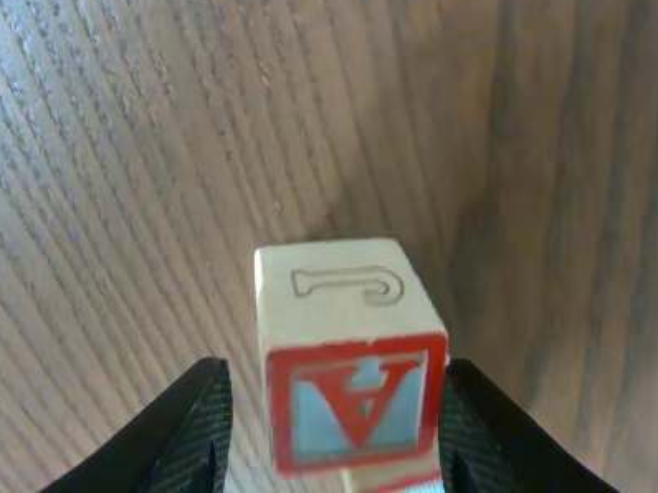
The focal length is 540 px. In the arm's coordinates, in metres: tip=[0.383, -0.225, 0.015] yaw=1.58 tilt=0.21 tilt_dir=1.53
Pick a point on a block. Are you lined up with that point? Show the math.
Block: at (352, 335)
Spot straight below the gripper: (324, 386)
Gap right in the picture ≈ 0.004 m
Gap up in the picture ≈ 0.014 m
Picture right, in the arm's axes = (cos(yaw), sin(yaw)) = (cos(1.58), sin(1.58)) = (-0.009, 1.000)
Picture up, in the arm's axes = (-sin(yaw), cos(yaw)) = (-1.000, -0.009)
Move = gap right · picture right + gap up · picture up = 0.004 · (-0.009, 1.000) + 0.014 · (-1.000, -0.009) = (-0.014, 0.004) m
New position = tip + move = (0.383, -0.225) + (-0.014, 0.004) = (0.369, -0.221) m
Length of the move = √((-0.014)² + 0.004²) = 0.015 m
Lined up (within 0.02 m)? 0.015 < 0.02, so yes
